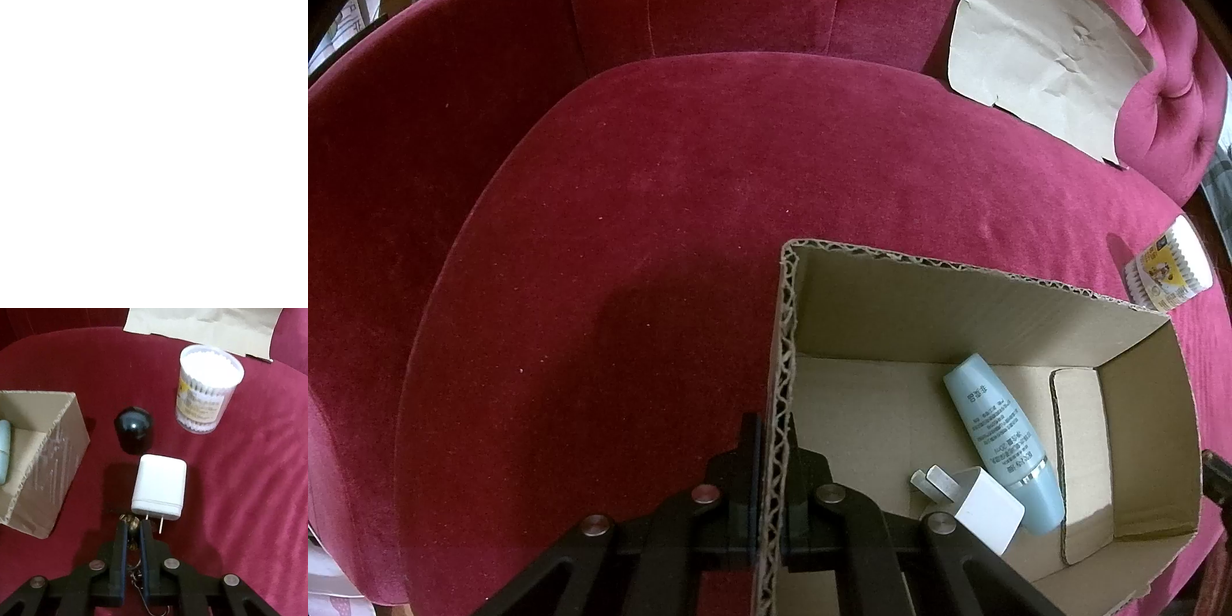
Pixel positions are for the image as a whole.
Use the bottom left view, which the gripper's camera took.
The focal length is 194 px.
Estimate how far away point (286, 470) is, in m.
0.181
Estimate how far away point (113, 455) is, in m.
0.199
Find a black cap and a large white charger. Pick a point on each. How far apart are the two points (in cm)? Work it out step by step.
Black cap: at (134, 429), depth: about 17.1 cm
Large white charger: at (158, 493), depth: about 15.7 cm
Offset in the image plane: about 5.9 cm
Depth offset = 17.1 - 15.7 = 1.4 cm
Distance = sqrt(offset in the image plane^2 + depth offset^2) = sqrt(5.9^2 + 1.4^2) = 6.1 cm
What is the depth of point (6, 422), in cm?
20.3
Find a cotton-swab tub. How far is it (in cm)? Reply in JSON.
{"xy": [205, 396], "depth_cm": 15.1}
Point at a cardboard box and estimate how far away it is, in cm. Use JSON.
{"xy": [54, 475], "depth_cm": 14.9}
